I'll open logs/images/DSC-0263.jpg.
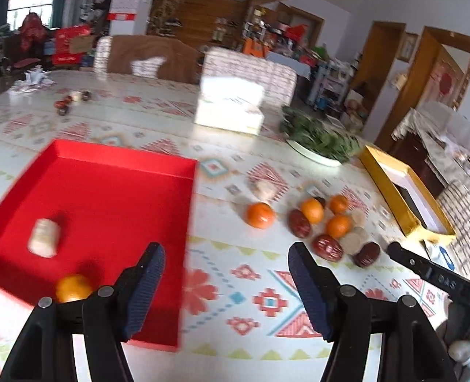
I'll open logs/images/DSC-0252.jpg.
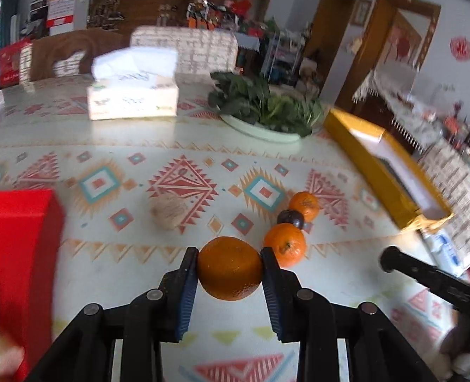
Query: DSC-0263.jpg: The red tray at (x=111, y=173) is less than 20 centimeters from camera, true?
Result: No
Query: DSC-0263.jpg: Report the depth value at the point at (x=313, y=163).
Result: 46.5 centimeters from the camera.
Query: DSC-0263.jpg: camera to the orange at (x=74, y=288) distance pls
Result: It's 13.3 centimeters away.
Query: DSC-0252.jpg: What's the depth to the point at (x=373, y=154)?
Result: 43.2 centimeters or so.
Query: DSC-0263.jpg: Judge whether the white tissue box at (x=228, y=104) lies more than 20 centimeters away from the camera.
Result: Yes
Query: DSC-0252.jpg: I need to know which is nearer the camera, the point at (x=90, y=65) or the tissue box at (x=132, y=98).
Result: The tissue box at (x=132, y=98), by the look of it.
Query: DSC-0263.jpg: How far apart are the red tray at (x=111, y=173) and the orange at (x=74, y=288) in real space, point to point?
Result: About 18.3 centimeters apart.
